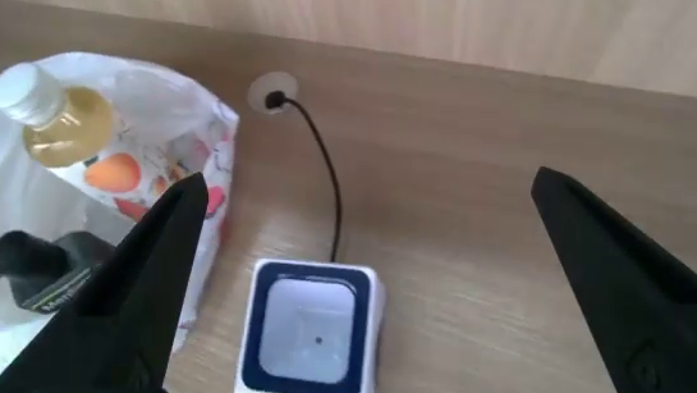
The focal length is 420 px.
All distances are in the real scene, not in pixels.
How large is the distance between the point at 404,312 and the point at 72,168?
0.28m

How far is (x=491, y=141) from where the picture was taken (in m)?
0.41

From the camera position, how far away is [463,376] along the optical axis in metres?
0.31

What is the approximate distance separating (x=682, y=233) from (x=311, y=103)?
0.36m

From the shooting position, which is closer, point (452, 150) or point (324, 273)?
point (324, 273)

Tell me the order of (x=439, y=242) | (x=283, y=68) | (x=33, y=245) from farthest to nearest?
(x=283, y=68), (x=439, y=242), (x=33, y=245)

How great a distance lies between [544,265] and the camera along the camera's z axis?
0.35 m

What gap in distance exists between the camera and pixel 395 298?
1.142 ft

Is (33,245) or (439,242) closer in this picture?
(33,245)

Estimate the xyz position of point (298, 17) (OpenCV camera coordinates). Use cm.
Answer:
(-5.3, -19.0, 44.3)

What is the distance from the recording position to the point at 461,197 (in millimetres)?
387

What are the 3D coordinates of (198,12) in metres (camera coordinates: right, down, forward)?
(-0.176, -0.216, 0.486)

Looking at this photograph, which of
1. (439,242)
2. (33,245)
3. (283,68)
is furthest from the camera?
(283,68)

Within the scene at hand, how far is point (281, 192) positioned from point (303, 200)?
0.081 feet

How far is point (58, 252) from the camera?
11.58 inches

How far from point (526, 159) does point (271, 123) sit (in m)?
0.26

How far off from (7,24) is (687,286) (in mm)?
822

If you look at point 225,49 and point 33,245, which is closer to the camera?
point 33,245

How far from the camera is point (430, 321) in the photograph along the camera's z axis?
1.103 ft

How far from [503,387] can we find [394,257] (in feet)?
0.42

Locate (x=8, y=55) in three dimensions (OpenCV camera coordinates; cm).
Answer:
(-47.7, -19.8, 56.8)

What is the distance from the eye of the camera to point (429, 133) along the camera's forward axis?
0.42m

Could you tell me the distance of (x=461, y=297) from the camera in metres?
0.34
